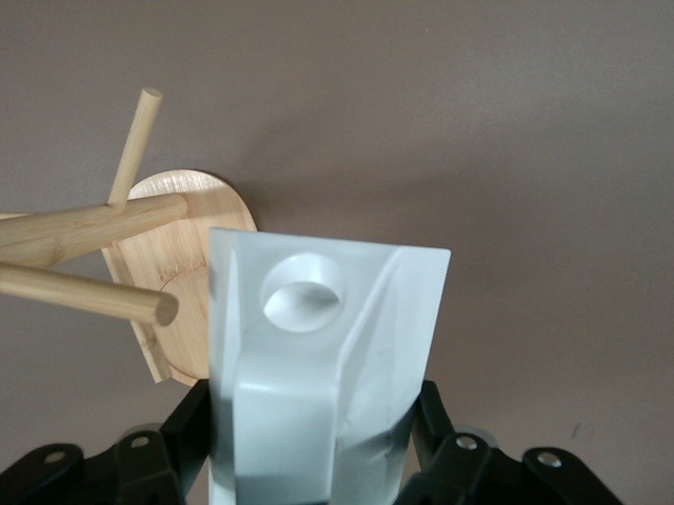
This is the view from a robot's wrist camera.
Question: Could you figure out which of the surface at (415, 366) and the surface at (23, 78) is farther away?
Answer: the surface at (23, 78)

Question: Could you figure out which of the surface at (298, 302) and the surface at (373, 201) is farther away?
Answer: the surface at (373, 201)

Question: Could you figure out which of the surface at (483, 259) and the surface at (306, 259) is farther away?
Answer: the surface at (483, 259)

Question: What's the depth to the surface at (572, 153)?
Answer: 0.397 meters

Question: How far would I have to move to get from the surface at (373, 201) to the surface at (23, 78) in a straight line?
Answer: 0.324 meters

